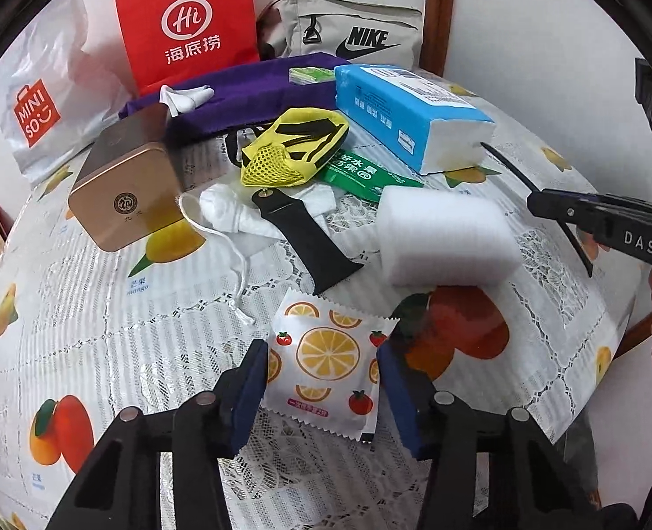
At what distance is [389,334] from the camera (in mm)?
127

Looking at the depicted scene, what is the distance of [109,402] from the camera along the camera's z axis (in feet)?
0.319

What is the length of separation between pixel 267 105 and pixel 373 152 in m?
0.125

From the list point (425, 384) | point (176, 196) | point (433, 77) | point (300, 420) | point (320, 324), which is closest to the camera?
point (425, 384)

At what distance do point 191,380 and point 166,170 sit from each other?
12.8 centimetres

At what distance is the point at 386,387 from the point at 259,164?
0.162 m

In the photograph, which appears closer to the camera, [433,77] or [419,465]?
[419,465]

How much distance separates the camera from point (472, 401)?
105mm

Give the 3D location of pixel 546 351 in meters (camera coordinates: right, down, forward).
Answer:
(0.133, 0.050, 0.116)

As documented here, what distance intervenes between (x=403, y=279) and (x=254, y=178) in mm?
125

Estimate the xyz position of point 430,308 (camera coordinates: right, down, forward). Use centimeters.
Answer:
(5.6, 2.3, 13.6)

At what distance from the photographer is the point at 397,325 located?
131 millimetres

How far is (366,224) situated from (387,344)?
0.084m

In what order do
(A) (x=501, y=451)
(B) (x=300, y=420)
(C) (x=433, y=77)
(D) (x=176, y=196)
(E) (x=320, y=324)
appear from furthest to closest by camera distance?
(C) (x=433, y=77), (D) (x=176, y=196), (E) (x=320, y=324), (B) (x=300, y=420), (A) (x=501, y=451)

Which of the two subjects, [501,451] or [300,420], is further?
[300,420]

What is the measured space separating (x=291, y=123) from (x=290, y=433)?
24.2 cm

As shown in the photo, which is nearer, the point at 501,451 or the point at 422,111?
the point at 501,451

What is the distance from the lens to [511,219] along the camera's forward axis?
18.0cm

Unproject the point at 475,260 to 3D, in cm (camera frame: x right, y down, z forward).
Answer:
(7.7, -0.3, 12.5)

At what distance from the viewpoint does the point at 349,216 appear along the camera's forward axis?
0.573 feet

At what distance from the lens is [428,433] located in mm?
61

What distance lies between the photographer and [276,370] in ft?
0.376

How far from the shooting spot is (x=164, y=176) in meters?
0.147
